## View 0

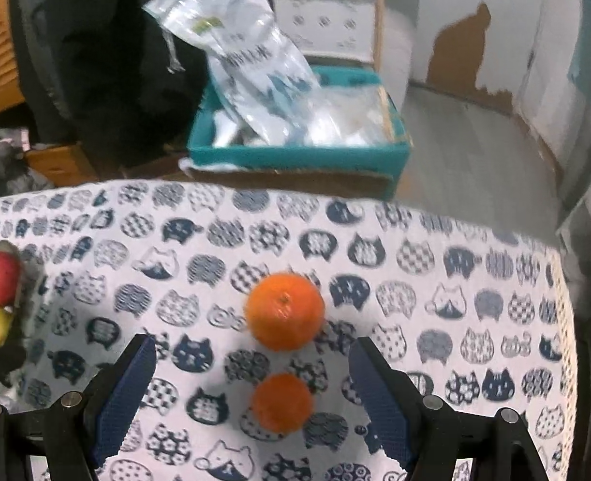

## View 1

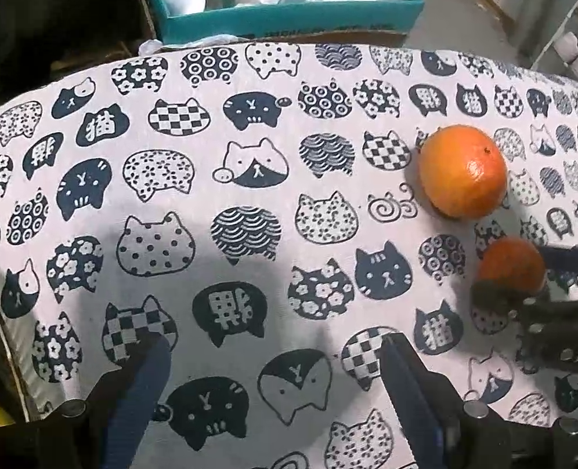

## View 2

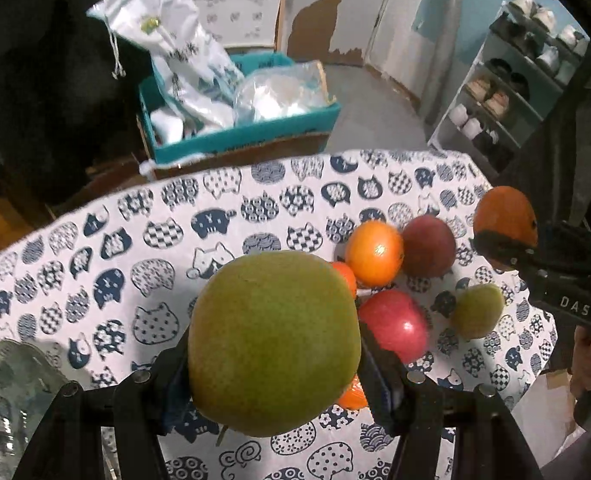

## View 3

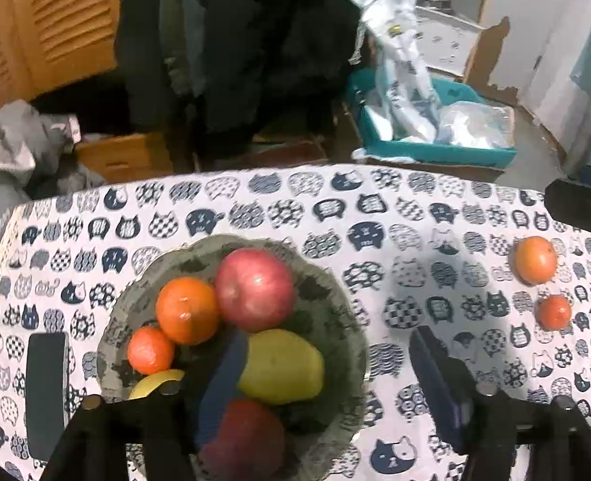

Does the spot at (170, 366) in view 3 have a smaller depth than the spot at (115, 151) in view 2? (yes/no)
Yes.
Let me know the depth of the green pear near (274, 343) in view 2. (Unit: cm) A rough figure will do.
7
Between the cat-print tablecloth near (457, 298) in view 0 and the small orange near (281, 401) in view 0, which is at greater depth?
cat-print tablecloth
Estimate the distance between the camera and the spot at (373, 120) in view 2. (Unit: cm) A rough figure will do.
114
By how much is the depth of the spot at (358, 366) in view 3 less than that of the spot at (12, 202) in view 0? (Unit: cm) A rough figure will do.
12
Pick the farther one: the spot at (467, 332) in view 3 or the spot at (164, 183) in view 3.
spot at (164, 183) in view 3
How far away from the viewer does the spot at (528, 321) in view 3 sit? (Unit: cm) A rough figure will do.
28
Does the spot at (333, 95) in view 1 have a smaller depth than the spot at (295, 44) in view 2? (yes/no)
Yes.
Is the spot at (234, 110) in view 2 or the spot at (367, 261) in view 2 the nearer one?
spot at (367, 261) in view 2
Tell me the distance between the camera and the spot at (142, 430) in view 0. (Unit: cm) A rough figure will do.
20
